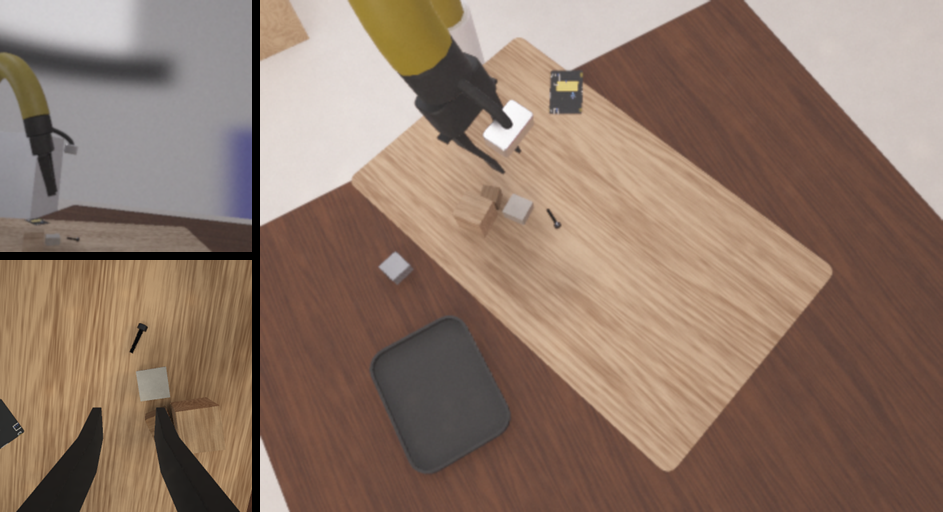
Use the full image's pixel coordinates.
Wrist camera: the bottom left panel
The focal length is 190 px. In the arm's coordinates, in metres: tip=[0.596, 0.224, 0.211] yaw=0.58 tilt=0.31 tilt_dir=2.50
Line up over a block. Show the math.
Block: pixel (153, 384)
Going straight down, the gripper lands at: (139, 392)
Error right in the picture ≈ 0.016 m
Error up in the picture ≈ 0.012 m
Picture right, in the arm's axes = (cos(yaw), sin(yaw)) = (cos(0.58), sin(0.58)) = (0.836, 0.548)
Picture up, in the arm's axes = (-sin(yaw), cos(yaw)) = (-0.548, 0.836)
Move = error right × picture right + error up × picture up = 0.016 × (0.836, 0.548) + 0.012 × (-0.548, 0.836) = (0.007, 0.019) m
Target = tip + move = (0.596, 0.224) + (0.007, 0.019) = (0.603, 0.243) m
Distance to move = √(0.007² + 0.019²) = 0.02025 m
Lined up before moving (within 0.02 m)? 0.02025 ≥ 0.02, so no
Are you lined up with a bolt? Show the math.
Bolt: pixel (138, 336)
Going straight down, the gripper lands at: (139, 392)
Error right in the picture ≈ -0.002 m
Error up in the picture ≈ 0.065 m
Picture right, in the arm's axes = (cos(yaw), sin(yaw)) = (cos(0.58), sin(0.58)) = (0.836, 0.548)
Picture up, in the arm's axes = (-sin(yaw), cos(yaw)) = (-0.548, 0.836)
Move = error right × picture right + error up × picture up = -0.002 × (0.836, 0.548) + 0.065 × (-0.548, 0.836) = (-0.037, 0.053) m
Target = tip + move = (0.596, 0.224) + (-0.037, 0.053) = (0.559, 0.277) m
Distance to move = √((-0.037)² + 0.053²) = 0.065 m
Lined up (within 0.02 m)? 0.065 ≥ 0.02, so no
